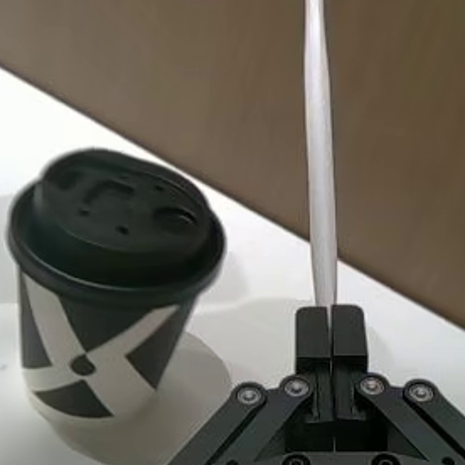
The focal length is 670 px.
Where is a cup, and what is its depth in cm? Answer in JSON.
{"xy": [117, 282], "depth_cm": 24.4}
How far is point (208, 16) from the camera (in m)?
0.460
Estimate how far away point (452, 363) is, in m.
0.401
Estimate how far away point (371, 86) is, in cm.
42.3
